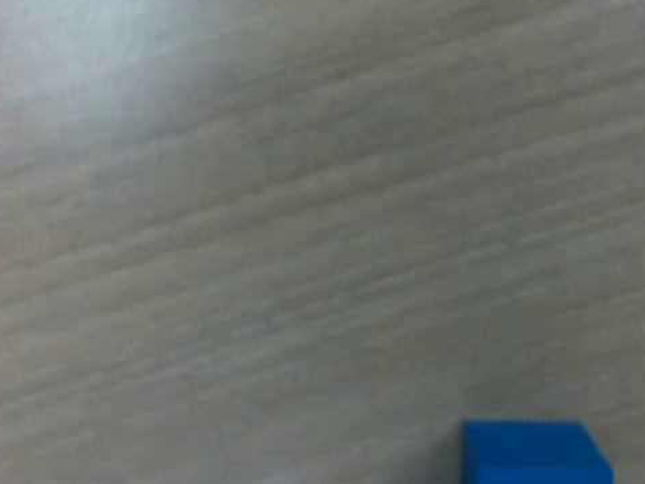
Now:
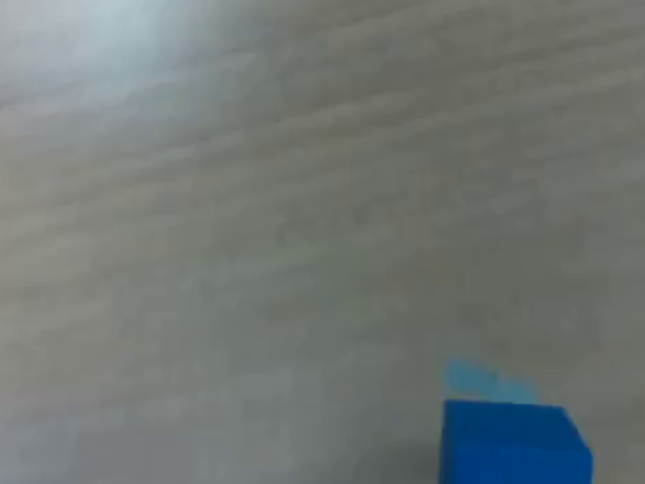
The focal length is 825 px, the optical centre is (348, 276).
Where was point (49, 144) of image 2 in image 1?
[16, 229]
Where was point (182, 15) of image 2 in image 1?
[152, 83]
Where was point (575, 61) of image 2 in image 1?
[582, 107]
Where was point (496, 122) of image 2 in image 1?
[500, 177]
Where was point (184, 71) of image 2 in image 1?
[158, 142]
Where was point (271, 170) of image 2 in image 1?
[258, 242]
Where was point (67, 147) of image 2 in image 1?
[35, 230]
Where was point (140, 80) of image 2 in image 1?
[111, 155]
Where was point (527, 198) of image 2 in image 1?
[539, 257]
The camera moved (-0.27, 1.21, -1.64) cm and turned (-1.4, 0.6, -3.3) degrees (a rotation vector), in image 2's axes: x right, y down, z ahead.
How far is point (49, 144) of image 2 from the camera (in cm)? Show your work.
Match in image 1: (16, 229)
Lens distortion: small
Corrected for the turn = (16, 229) rotated by (1.4, -0.6, 3.3) degrees = (9, 189)
Disparity in y = 189 - 144 = 45 px
Pixels from centre = 189 - 276 = -87 px
Depth = (focal length · move down - pixels from centre · move ahead) / disparity = (825 · 1.21 - (-87) · (-1.64)) / 45 = (998.25 - 142.68) / 45 = 855.57 / 45 = 19.0 cm
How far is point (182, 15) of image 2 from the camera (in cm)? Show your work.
Match in image 1: (152, 83)
Lens distortion: small
Corrected for the turn = (152, 83) rotated by (1.4, -0.6, 3.3) degrees = (154, 50)
Disparity in y = 50 - 15 = 35 px
Pixels from centre = 50 - 276 = -226 px
Depth = (focal length · move down - pixels from centre · move ahead) / disparity = (825 · 1.21 - (-226) · (-1.64)) / 35 = (998.25 - 370.64) / 35 = 627.61 / 35 = 17.9 cm
